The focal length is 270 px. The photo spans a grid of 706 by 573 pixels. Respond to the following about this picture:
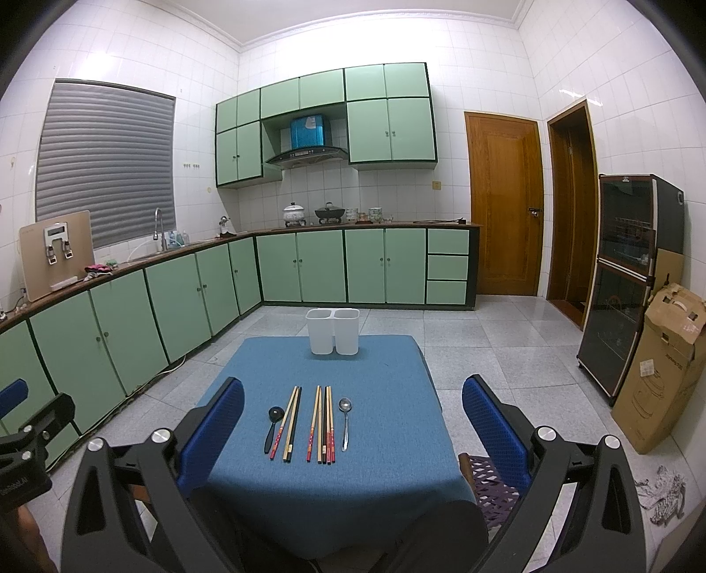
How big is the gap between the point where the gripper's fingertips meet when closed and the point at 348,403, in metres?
0.492

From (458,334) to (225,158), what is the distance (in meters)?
2.926

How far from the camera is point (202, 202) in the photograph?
7.978ft

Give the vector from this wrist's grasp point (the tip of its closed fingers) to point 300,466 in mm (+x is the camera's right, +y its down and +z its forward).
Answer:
(-95, 262, 285)

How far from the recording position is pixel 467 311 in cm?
235.5

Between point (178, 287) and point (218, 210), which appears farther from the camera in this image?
point (218, 210)

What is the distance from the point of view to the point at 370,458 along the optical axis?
431mm

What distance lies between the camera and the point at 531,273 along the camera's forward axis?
2.595 metres

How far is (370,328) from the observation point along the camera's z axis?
2.158 m

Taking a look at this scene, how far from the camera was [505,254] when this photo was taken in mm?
2606

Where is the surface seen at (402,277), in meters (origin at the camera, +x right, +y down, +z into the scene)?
(0.443, -0.202, 2.397)

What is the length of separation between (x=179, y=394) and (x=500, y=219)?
10.538 feet

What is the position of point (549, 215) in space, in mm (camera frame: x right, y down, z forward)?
(2137, -918, 2272)

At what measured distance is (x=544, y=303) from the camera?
7.907 ft

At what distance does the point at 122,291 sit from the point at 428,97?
2.791 meters

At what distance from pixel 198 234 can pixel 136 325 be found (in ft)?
4.789

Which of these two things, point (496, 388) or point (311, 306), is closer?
point (496, 388)

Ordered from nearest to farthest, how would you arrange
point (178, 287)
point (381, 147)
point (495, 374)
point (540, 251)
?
point (495, 374) < point (178, 287) < point (381, 147) < point (540, 251)

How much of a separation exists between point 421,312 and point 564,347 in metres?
1.316

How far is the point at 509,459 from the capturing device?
0.232 feet

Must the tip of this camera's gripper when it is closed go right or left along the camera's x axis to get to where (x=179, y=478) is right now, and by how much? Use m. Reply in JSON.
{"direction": "left", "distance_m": 0.056}

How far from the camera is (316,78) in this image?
1.986 meters

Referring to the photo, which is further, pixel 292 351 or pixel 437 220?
pixel 437 220

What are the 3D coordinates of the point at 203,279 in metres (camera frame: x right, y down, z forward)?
(-1.164, -0.159, 1.880)

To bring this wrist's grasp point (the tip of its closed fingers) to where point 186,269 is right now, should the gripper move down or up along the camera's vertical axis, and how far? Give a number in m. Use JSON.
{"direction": "up", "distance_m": 0.255}

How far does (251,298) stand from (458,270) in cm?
198.9

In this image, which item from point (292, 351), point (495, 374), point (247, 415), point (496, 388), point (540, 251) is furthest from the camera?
point (540, 251)
